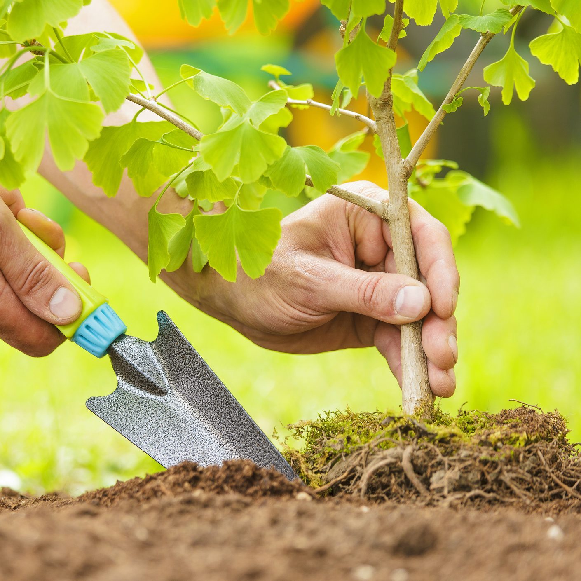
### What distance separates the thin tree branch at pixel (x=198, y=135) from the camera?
The camera is 45.4 cm from the thin tree branch at pixel (x=198, y=135).

